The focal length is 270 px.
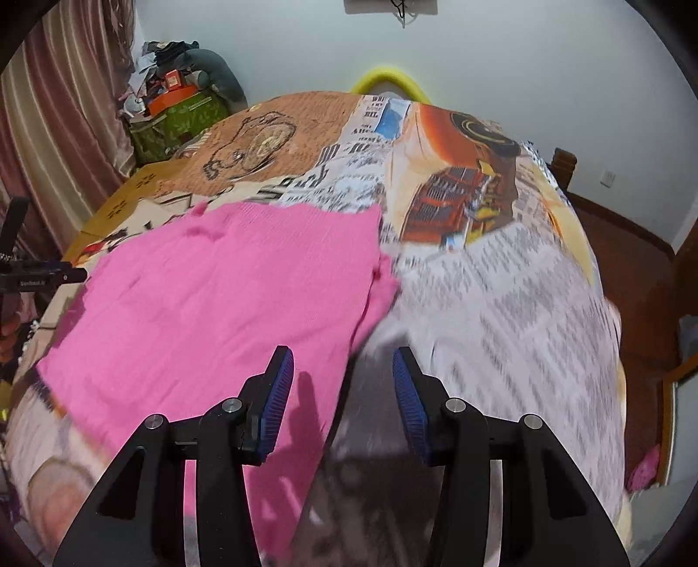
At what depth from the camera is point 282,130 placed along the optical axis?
0.49 meters

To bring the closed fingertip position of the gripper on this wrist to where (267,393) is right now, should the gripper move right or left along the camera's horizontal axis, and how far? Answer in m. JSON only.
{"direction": "left", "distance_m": 0.025}

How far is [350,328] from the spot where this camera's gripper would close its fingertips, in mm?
26

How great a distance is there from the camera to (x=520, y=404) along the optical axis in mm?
114

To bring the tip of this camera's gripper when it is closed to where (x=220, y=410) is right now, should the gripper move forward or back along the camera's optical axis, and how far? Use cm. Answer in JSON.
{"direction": "back", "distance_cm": 5.8}

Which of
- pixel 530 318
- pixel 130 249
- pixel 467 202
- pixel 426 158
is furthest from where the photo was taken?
pixel 426 158

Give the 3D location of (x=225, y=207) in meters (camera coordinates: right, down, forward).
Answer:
(-0.118, -0.084, 0.251)

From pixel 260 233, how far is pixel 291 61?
4.639ft

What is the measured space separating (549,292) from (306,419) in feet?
0.59

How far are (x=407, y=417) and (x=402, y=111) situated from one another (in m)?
0.58

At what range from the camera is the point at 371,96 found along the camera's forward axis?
1.687ft

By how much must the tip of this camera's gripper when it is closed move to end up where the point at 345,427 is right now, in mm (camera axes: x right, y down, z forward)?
(2, 42, 11)

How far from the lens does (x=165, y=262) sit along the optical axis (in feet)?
0.72

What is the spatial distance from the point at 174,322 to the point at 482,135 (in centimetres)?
54.7

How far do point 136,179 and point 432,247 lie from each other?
37.99 inches

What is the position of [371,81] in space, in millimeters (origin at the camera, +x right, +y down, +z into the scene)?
(147, -988, 1004)

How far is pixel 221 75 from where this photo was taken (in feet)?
3.47

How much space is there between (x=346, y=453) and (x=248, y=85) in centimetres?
176.2

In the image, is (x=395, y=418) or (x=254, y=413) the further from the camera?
(x=395, y=418)

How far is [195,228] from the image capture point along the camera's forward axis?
0.765ft

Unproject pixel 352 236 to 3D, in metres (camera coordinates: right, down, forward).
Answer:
(0.009, -0.041, 0.208)

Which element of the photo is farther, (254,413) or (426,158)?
(426,158)

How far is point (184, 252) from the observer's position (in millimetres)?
220

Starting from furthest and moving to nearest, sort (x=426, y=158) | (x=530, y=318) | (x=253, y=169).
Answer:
(x=253, y=169)
(x=426, y=158)
(x=530, y=318)

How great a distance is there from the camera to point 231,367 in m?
0.15

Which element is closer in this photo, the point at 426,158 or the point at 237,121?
the point at 426,158

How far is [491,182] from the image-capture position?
13.01 inches
